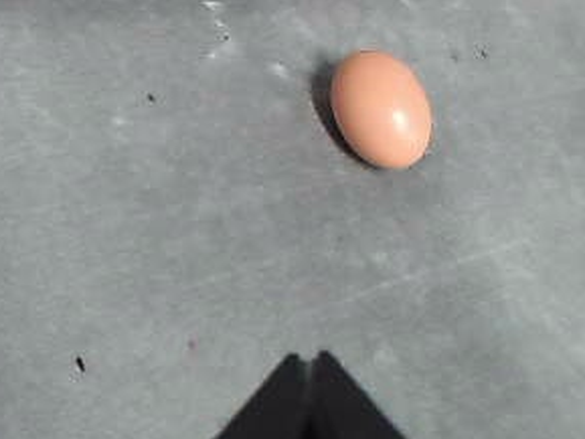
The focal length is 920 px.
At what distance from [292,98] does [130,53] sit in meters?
0.080

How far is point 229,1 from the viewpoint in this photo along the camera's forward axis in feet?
1.445

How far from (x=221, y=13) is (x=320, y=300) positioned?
5.82 inches

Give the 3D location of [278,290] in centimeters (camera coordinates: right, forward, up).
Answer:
(-0.6, 38.1, -2.9)

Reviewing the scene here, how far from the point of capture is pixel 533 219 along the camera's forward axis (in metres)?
0.476

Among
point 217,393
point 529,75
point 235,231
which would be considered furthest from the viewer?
point 529,75

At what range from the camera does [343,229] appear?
41.2cm

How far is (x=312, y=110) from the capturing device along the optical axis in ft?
1.426

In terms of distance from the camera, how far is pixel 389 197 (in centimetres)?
43.4

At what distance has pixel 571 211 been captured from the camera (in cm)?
49.3

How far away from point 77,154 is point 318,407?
0.913 ft

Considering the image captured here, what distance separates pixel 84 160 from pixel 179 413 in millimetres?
105

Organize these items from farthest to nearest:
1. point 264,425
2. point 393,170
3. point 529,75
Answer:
1. point 529,75
2. point 393,170
3. point 264,425

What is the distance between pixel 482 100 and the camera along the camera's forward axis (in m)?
0.500

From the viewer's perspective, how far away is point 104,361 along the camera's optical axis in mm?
333

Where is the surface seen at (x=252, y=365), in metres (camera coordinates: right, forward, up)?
(-0.016, 0.360, -0.056)

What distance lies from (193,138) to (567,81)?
261mm

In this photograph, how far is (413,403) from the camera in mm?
389

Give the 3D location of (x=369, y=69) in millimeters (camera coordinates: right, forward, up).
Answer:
(36, 424, 70)

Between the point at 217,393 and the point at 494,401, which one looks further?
the point at 494,401

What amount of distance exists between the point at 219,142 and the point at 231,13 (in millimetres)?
76

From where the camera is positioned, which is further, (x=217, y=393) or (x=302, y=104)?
(x=302, y=104)
